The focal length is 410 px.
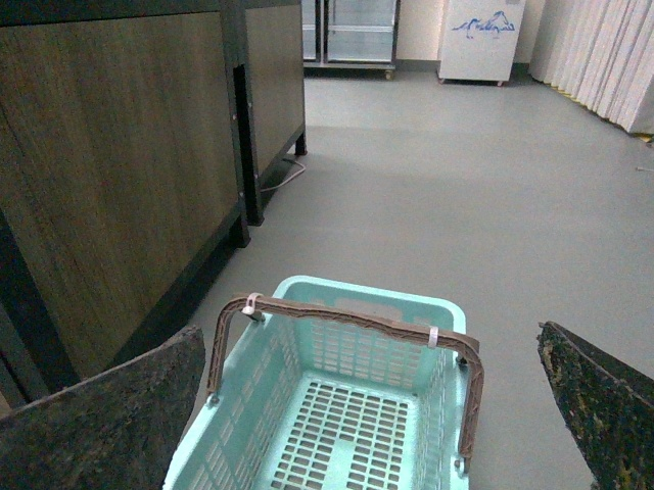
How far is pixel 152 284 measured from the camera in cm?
66.7

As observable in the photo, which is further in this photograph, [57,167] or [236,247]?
[236,247]

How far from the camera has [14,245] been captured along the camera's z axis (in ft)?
1.350

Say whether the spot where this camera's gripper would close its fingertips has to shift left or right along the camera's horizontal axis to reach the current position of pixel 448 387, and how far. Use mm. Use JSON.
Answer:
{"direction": "right", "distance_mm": 142}

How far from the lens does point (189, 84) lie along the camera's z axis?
0.740 meters

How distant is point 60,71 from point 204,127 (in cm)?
36.5

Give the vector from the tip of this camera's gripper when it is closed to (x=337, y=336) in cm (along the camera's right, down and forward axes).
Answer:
(0.8, 12.3, 56.6)

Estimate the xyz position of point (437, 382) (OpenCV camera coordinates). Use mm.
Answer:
(158, 187, 576)

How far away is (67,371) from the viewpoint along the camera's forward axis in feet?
1.606

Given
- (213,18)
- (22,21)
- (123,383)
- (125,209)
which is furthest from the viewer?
(213,18)

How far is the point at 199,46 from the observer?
76.4 cm

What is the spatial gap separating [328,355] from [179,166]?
42.5cm

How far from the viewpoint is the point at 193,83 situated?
752 millimetres

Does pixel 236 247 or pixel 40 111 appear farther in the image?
pixel 236 247

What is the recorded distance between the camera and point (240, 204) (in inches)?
40.24

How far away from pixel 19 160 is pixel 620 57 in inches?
100.23

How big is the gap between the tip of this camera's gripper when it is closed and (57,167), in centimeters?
49.0

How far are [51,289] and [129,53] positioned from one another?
340 mm

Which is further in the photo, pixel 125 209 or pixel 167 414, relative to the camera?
pixel 125 209

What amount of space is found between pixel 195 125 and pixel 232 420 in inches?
21.42

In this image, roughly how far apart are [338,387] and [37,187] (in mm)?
524

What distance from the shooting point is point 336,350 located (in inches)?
26.95

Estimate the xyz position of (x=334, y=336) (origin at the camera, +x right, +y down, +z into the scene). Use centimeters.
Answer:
(1.4, 14.1, 66.9)

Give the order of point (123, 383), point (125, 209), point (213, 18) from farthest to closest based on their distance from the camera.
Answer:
1. point (213, 18)
2. point (125, 209)
3. point (123, 383)

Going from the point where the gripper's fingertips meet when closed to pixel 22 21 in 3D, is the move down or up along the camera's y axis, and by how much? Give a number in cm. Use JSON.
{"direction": "up", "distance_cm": 24.7}

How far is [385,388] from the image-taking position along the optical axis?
0.691 metres

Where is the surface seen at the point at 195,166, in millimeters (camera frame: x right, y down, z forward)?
(-253, -162, 790)
